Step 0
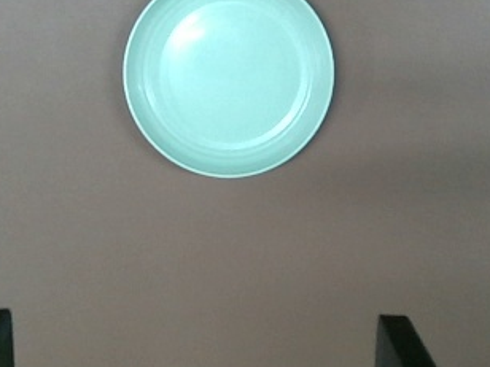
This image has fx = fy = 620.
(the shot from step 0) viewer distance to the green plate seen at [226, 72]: 23 in
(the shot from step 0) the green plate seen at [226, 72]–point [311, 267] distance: 9 in
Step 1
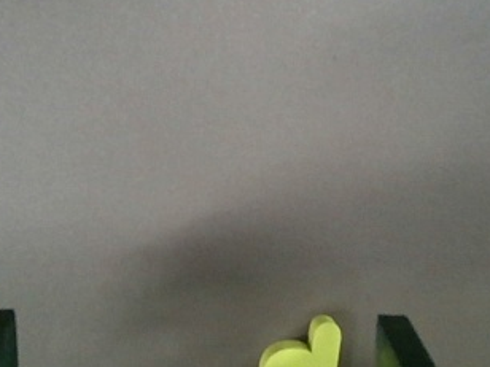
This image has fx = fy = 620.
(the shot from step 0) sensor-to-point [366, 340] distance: 26 in
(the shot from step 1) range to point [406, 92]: 8 in
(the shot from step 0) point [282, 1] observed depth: 22 in
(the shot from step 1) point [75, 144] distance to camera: 7 in
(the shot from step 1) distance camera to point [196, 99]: 7 in
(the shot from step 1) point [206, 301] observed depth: 8 in
